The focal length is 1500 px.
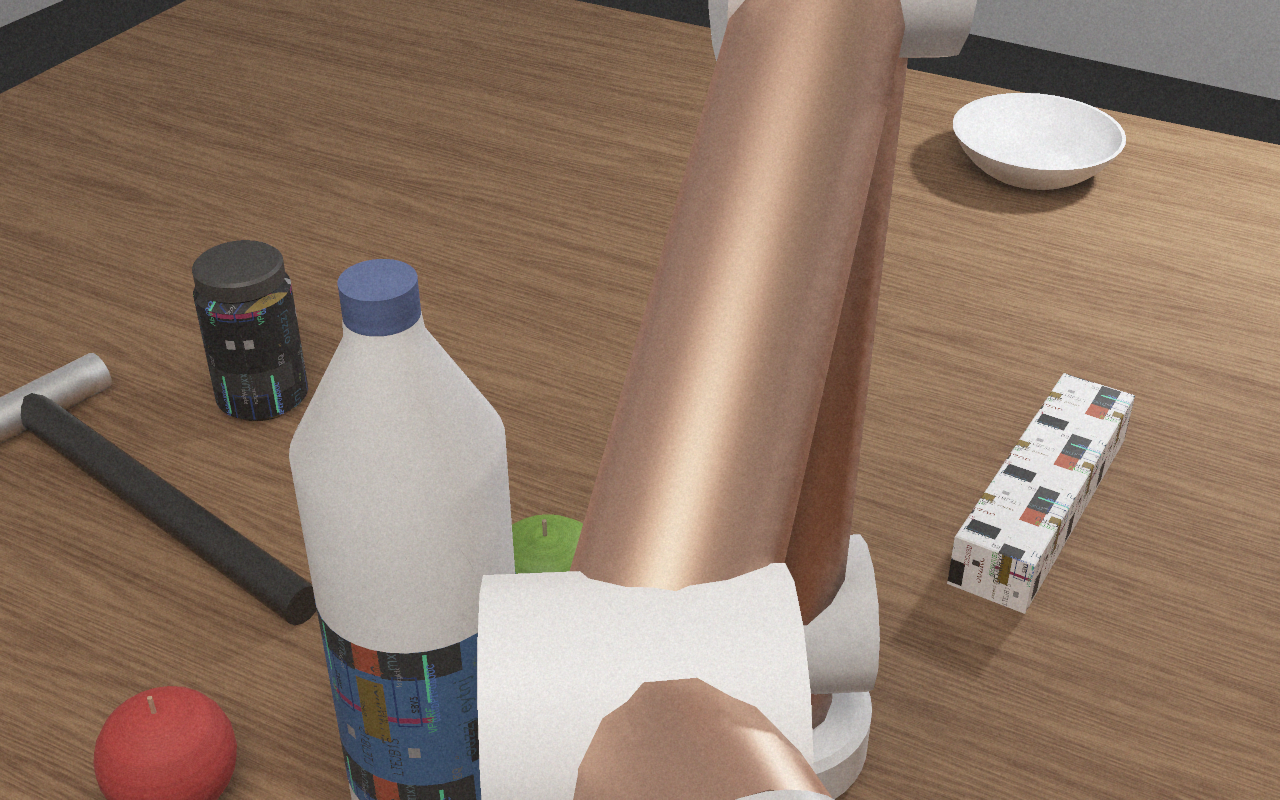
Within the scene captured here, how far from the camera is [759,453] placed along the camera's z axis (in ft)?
1.358

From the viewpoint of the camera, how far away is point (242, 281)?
37.15 inches

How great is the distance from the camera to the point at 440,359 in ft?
1.931

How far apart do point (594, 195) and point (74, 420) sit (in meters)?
0.471

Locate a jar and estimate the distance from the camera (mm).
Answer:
(249, 330), 959 mm

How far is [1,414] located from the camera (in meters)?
0.976

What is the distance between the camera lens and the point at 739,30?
0.483 m

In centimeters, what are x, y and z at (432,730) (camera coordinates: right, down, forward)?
(-9.1, 14.4, 65.7)

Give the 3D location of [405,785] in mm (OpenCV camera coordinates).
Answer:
(-106, 174, 679)

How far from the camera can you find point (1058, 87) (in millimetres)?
3207

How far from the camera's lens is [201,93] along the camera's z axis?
1414 mm

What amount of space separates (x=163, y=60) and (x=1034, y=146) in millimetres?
835

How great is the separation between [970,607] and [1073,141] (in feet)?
1.923

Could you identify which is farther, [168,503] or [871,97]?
[168,503]

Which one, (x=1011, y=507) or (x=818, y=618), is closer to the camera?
(x=818, y=618)

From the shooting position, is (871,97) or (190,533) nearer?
(871,97)

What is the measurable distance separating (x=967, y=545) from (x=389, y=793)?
1.179 feet

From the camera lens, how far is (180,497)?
2.977ft

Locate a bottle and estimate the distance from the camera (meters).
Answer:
[401,540], 0.590 meters
